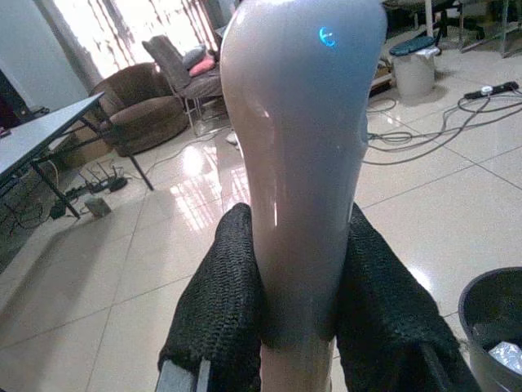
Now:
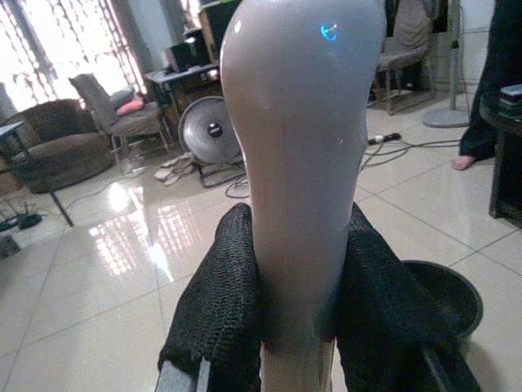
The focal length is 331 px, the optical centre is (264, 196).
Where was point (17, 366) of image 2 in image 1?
[110, 321]
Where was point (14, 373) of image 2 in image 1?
[108, 327]
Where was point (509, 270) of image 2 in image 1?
out of view
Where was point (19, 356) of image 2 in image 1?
[111, 312]
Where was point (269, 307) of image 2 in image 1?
on the gripper
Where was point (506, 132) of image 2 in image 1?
out of view
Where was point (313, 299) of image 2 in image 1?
on the gripper
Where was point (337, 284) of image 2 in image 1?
on the gripper
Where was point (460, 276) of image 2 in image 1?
out of view
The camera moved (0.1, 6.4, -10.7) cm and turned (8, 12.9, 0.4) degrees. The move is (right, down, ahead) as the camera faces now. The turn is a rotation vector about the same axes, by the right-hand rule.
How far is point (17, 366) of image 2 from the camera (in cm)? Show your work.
Match in image 1: (110, 321)
Lens distortion: small
With the camera's turn undone = (110, 321) rotated by (-8, -12.9, -0.4) degrees = (-9, 404)
Parallax in y = 404 - 366 = 38 px
Pixels from centre = 404 - 196 = 208 px
Depth = (focal length * move down - pixels from centre * move ahead) / parallax = (331 * 6.4 - 208 * (-10.7)) / 38 = (2118.4 - (-2225.6)) / 38 = 4344 / 38 = 114.3 cm
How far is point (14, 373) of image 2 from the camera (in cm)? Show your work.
Match in image 1: (108, 327)
Lens distortion: small
With the camera's turn undone = (108, 327) rotated by (-8, -12.9, -0.4) degrees = (-12, 412)
Parallax in y = 412 - 373 = 39 px
Pixels from centre = 412 - 196 = 216 px
Depth = (focal length * move down - pixels from centre * move ahead) / parallax = (331 * 6.4 - 216 * (-10.7)) / 39 = (2118.4 - (-2311.2)) / 39 = 4429.6 / 39 = 113.6 cm
